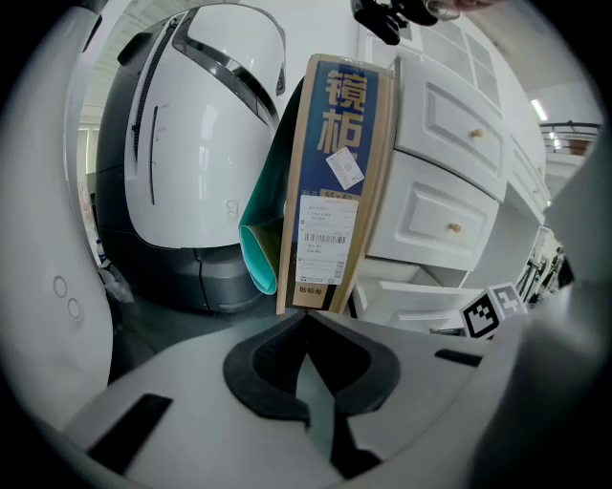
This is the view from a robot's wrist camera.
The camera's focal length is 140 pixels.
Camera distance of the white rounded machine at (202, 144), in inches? 9.0 inches
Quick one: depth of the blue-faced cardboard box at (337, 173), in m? 0.220 metres
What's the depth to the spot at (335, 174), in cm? 22.1 centimetres
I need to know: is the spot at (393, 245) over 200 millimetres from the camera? yes
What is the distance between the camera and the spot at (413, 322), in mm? 232 millimetres
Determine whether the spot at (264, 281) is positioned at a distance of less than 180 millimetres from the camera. no
